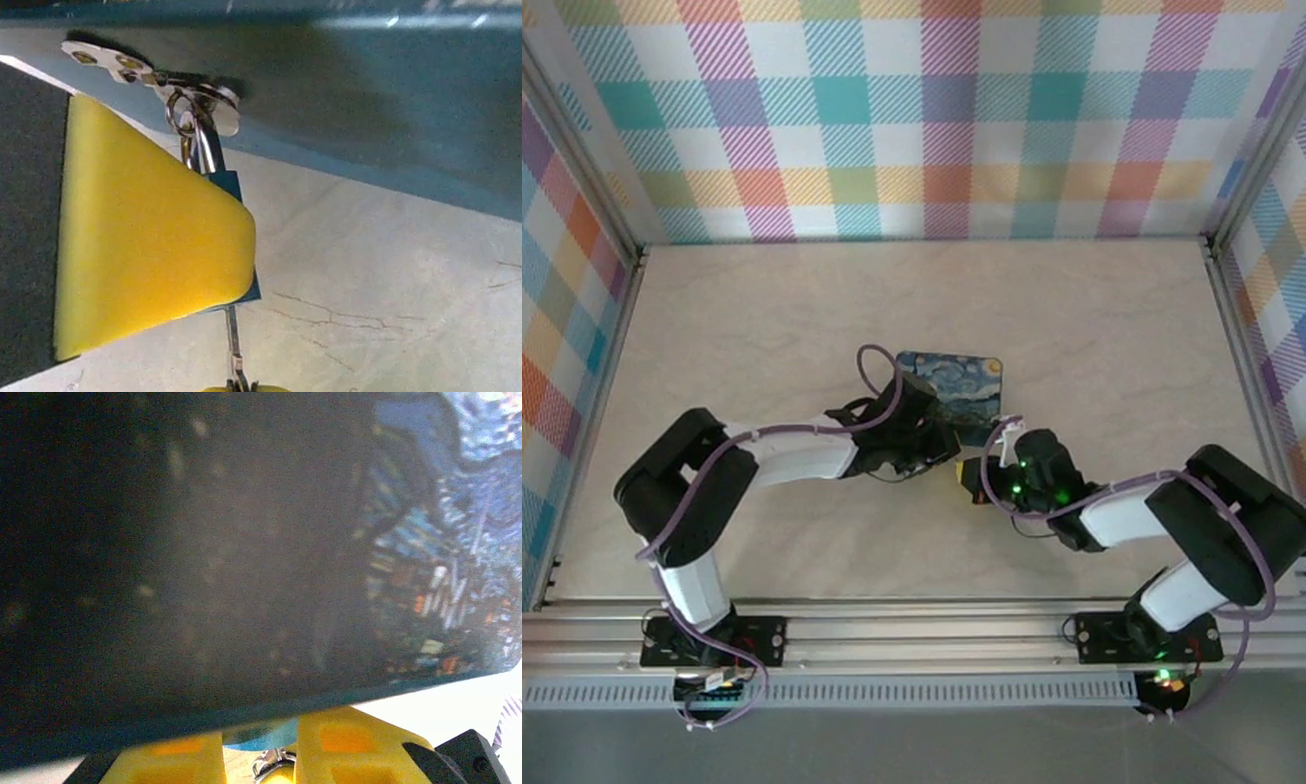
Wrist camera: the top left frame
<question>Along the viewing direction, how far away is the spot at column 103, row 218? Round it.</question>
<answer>7 centimetres</answer>
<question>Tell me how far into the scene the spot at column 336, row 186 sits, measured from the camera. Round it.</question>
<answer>13 centimetres</answer>
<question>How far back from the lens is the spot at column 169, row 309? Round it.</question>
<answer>7 centimetres</answer>
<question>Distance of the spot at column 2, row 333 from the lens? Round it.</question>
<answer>6 centimetres</answer>
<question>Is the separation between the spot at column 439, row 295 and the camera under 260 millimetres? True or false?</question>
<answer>true</answer>
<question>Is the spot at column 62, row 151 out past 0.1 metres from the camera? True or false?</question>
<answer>false</answer>
